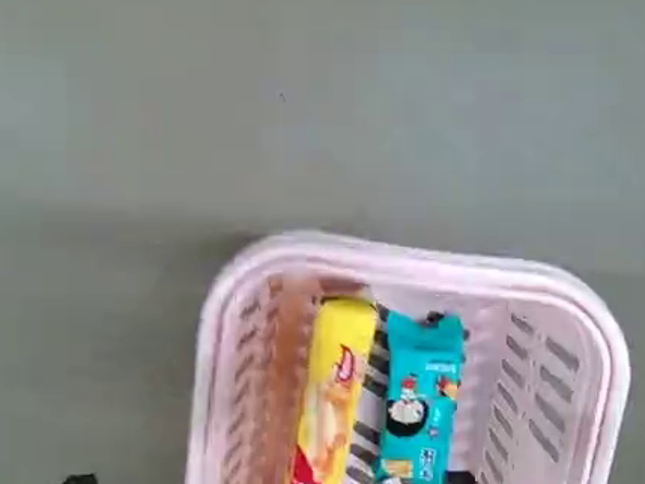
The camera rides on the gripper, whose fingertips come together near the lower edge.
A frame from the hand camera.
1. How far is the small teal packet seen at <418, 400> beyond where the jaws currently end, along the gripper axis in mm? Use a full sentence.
Moving straight along its axis, the tool tip reaches the level of the small teal packet seen at <418, 400> after 230 millimeters.
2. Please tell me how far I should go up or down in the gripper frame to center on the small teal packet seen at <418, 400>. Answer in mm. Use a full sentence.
The TCP, moving up or down in the tool frame to center on the small teal packet seen at <418, 400>, needs to go 58 millimeters down.
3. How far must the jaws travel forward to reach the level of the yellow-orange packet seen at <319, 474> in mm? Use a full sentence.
In the pointing direction, the distance still to close between the jaws and the yellow-orange packet seen at <319, 474> is 176 millimeters.
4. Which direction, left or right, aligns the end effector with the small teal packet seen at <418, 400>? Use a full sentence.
Measured against the claw, the small teal packet seen at <418, 400> lies right.
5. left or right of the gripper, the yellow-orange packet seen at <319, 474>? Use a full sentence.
With the gripper as reference, the yellow-orange packet seen at <319, 474> sits to the right.
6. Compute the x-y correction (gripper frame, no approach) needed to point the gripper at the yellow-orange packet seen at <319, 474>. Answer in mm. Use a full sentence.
To center the yellow-orange packet seen at <319, 474> on the tool axis, the gripper moves 14 millimeters to the right and 84 millimeters down.
